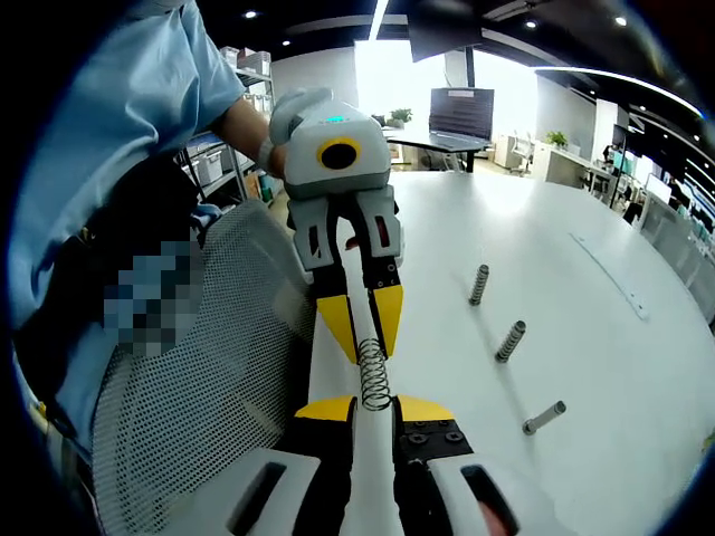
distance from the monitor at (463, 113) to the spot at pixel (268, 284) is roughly 97 centimetres
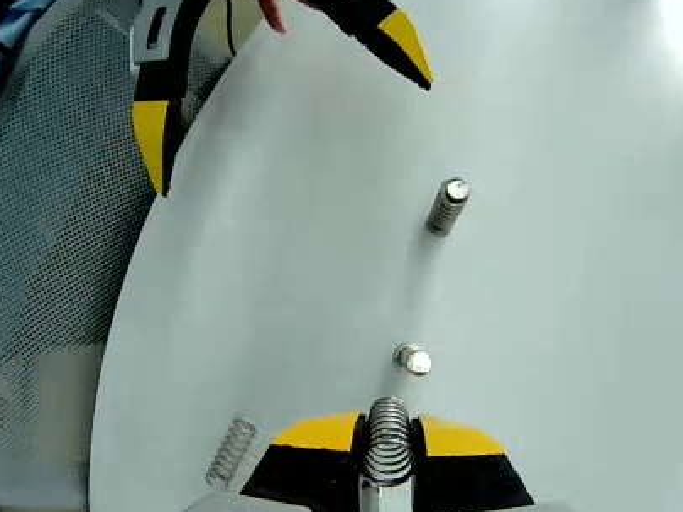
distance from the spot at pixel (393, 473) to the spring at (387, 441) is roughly 1 centimetre
